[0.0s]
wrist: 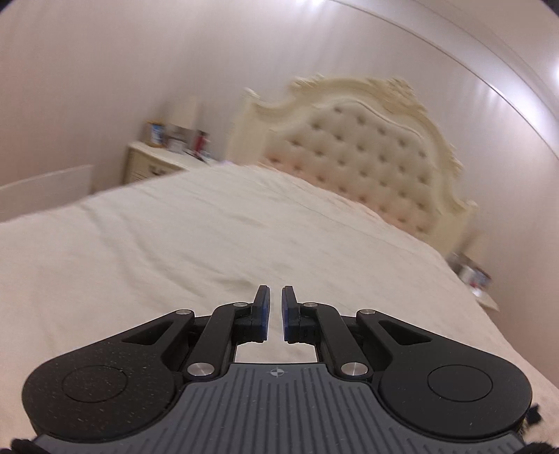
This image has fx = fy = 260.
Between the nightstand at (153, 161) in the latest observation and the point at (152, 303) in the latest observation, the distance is 1.11 m.
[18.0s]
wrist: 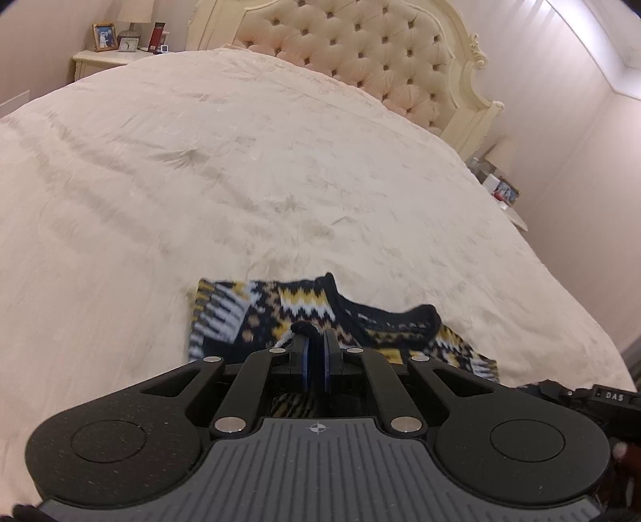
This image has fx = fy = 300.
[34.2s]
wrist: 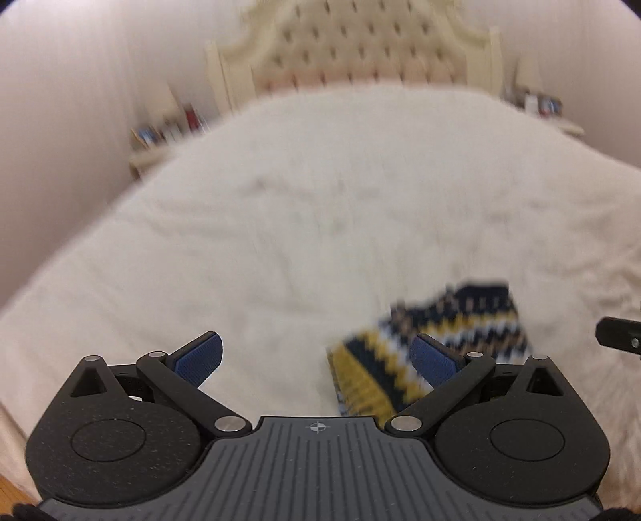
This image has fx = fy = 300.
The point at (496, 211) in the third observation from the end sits 1.40 m from the camera.
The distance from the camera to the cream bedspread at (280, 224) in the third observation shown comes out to 0.57 m.
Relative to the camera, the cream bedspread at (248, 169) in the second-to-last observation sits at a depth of 0.50 m.
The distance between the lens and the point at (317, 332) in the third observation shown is 0.38 m.
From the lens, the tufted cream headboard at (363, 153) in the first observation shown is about 1.35 m away.
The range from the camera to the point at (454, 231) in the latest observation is 0.49 m.
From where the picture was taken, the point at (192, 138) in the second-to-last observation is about 0.48 m away.
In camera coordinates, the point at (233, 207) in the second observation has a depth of 0.42 m.
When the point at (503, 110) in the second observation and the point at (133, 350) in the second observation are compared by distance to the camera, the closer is the point at (133, 350) in the second observation.
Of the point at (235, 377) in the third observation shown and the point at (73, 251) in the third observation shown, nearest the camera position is the point at (235, 377) in the third observation shown.
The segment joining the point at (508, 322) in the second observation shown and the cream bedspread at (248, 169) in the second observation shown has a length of 0.58 m.
